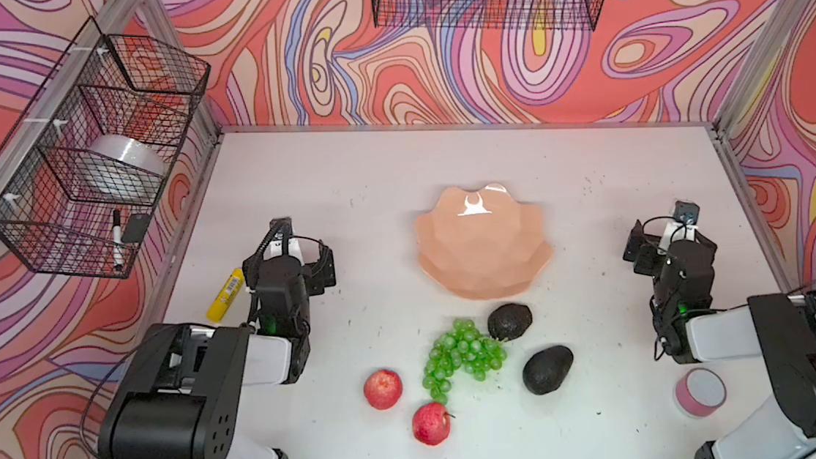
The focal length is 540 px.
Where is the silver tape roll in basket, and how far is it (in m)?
(112, 159), 0.701 m
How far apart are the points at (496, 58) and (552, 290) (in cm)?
49.8
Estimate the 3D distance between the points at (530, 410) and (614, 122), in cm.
71.4
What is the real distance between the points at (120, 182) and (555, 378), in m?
0.69
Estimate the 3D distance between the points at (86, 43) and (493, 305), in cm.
76.8
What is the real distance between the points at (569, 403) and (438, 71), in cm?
70.4
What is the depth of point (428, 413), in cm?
78.6
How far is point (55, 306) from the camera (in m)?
0.78
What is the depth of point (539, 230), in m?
1.09
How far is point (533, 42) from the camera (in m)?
1.12
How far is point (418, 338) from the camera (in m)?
0.92
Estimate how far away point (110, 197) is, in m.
0.76
